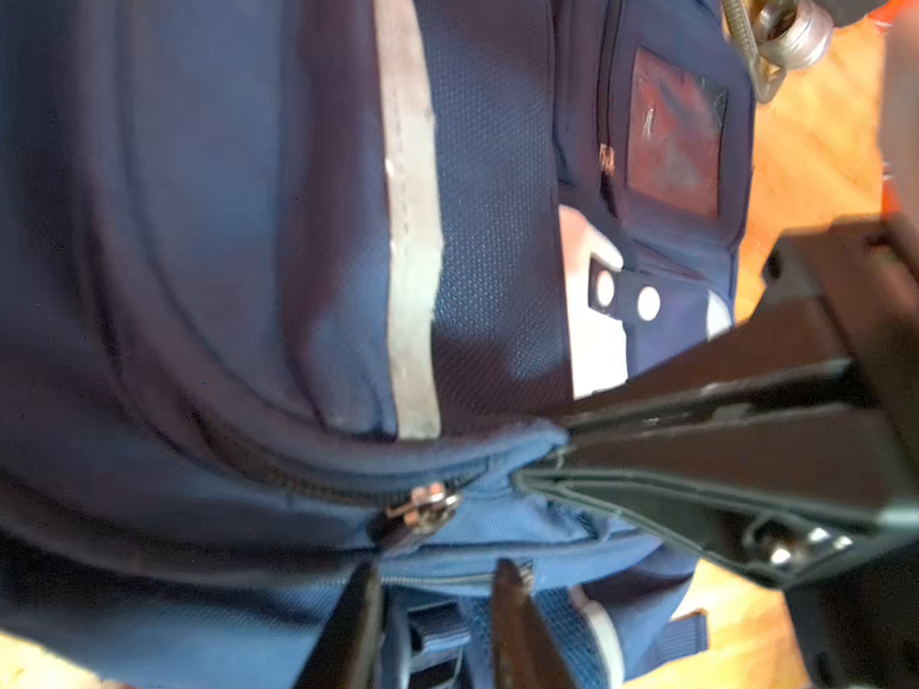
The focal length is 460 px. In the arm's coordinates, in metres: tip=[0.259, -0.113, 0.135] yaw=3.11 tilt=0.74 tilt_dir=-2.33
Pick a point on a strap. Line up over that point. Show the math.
Strap: at (404, 79)
Going straight down, the gripper lands at: (370, 542)
Offset right in the image ≈ 0.002 m
Offset up in the image ≈ 0.107 m
Image right, in the arm's axes = (cos(yaw), sin(yaw)) = (cos(3.11), sin(3.11)) = (-1.000, 0.032)
Image up, in the arm's axes = (-sin(yaw), cos(yaw)) = (-0.032, -1.000)
Move = offset right × image right + offset up × image up = 0.002 × (-1.000, 0.032) + 0.107 × (-0.032, -1.000) = (-0.005, -0.107) m
New position = tip + move = (0.259, -0.113) + (-0.005, -0.107) = (0.254, -0.220) m
Distance to move = √((-0.005)² + (-0.107)²) = 0.107 m
Lined up before moving (within 0.02 m)? 0.107 ≥ 0.02, so no
